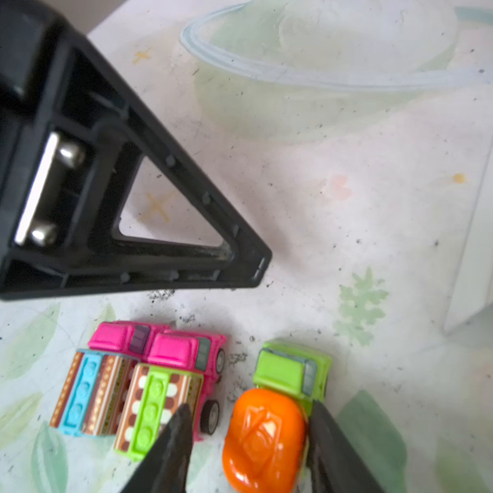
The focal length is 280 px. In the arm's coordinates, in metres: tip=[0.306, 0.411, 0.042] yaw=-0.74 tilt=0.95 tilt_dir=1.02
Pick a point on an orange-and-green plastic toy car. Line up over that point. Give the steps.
Orange-and-green plastic toy car: pixel (263, 452)
Spot straight below the gripper: (246, 419)
Offset right in the picture ≈ 0.007 m
Offset up in the picture ≈ -0.009 m
Picture right, in the arm's axes = (cos(yaw), sin(yaw)) = (cos(-0.74), sin(-0.74)) = (0.738, -0.674)
Picture up, in the arm's axes = (-sin(yaw), cos(yaw)) = (0.674, 0.738)
Move = offset right * picture right + offset up * picture up = 0.007 * (0.738, -0.674) + (-0.009) * (0.674, 0.738) = (-0.001, -0.011) m
Target = tip + move = (0.306, 0.411) + (-0.001, -0.011) = (0.305, 0.400) m
Distance to move = sqrt((-0.001)^2 + (-0.011)^2) = 0.011 m
Lined up before the move (within 0.02 m)? 0.011 < 0.02, so yes
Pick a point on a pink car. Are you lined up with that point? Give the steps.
Pink car: pixel (127, 337)
Spot straight below the gripper: (246, 419)
Offset right in the picture ≈ -0.055 m
Offset up in the picture ≈ 0.030 m
Picture right, in the arm's axes = (cos(yaw), sin(yaw)) = (cos(-0.74), sin(-0.74)) = (0.738, -0.674)
Picture up, in the arm's axes = (-sin(yaw), cos(yaw)) = (0.674, 0.738)
Move = offset right * picture right + offset up * picture up = -0.055 * (0.738, -0.674) + 0.030 * (0.674, 0.738) = (-0.020, 0.059) m
Target = tip + move = (0.306, 0.411) + (-0.020, 0.059) = (0.286, 0.470) m
Distance to move = sqrt((-0.020)^2 + 0.059^2) = 0.062 m
Lined up (within 0.02 m)? 0.062 >= 0.02, so no
